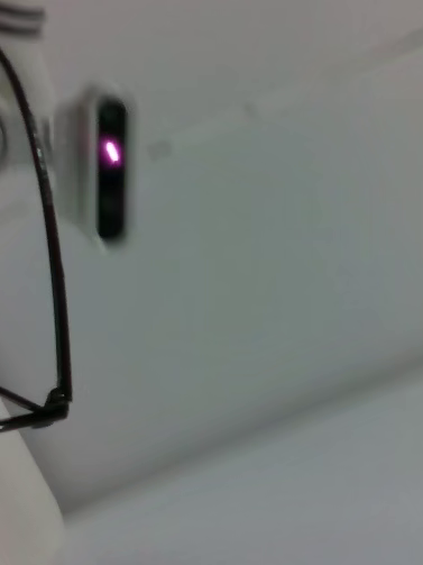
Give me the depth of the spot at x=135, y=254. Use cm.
80.3 cm.
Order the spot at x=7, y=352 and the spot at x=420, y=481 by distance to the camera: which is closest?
The spot at x=420, y=481.
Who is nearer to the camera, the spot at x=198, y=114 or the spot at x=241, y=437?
The spot at x=198, y=114.
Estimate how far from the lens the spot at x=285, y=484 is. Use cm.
78.2 cm.
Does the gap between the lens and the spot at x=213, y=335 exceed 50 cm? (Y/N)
Y.
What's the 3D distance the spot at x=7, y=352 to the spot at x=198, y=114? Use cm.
36.9 cm.
